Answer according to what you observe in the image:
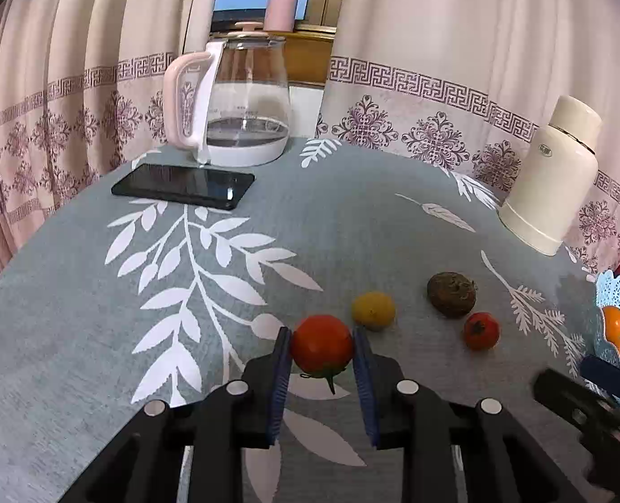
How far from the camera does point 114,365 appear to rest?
12.2 centimetres

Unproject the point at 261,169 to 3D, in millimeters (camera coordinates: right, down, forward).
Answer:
(-64, -108, 351)

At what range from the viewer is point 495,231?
323 millimetres

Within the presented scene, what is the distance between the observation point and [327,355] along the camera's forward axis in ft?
0.351

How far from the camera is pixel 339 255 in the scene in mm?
231

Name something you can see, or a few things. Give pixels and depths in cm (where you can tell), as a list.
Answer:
- red tomato (322, 342): 10.8 cm
- table (76, 333)

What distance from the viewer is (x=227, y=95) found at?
1.029ft

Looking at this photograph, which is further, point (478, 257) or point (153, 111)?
point (153, 111)

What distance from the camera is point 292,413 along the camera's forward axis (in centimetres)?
12.4

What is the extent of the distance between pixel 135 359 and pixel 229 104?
1.063ft

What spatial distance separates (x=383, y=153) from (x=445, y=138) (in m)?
0.155

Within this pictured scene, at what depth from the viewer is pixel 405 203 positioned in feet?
1.064

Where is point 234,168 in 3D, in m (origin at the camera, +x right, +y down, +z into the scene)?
(-0.102, -0.113, 0.355)

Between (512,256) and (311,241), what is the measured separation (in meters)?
0.254

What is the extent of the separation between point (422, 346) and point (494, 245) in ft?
0.666

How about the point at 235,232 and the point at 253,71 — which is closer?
the point at 235,232

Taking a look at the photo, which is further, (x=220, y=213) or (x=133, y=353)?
(x=220, y=213)

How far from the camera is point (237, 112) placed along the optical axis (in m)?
0.335
